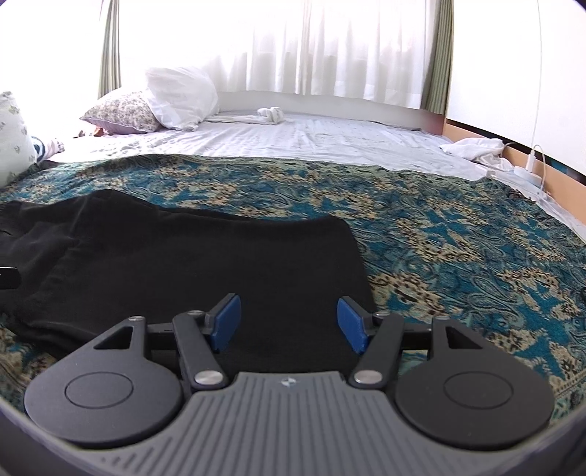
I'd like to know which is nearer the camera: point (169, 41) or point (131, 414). point (131, 414)
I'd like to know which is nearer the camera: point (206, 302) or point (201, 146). point (206, 302)
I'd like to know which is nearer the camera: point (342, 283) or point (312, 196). point (342, 283)
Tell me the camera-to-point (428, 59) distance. ~53.3 inches
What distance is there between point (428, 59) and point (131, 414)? ~78.6 inches
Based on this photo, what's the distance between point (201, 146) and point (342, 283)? ~25.4 inches
